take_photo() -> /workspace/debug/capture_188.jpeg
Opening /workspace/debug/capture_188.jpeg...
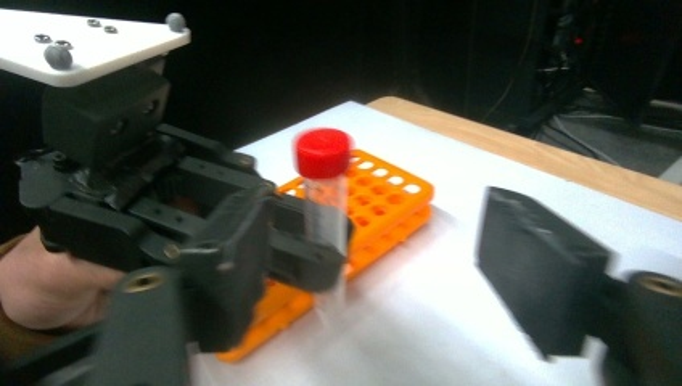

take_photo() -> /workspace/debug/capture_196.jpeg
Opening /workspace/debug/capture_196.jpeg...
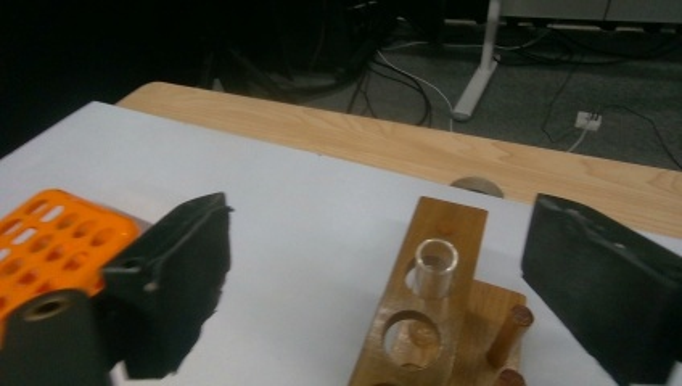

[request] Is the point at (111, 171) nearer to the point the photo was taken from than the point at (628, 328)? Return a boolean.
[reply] False
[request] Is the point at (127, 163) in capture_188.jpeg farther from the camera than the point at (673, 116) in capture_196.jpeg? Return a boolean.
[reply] False
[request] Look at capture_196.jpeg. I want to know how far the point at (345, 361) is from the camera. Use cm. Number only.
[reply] 21.7
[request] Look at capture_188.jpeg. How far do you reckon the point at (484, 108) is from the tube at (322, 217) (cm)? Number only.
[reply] 158.2
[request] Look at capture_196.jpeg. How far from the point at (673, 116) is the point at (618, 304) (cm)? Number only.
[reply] 161.4
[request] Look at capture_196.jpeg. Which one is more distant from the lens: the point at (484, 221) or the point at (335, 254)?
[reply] point at (335, 254)
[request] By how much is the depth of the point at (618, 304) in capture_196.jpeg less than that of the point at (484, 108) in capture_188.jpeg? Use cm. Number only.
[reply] 147.0
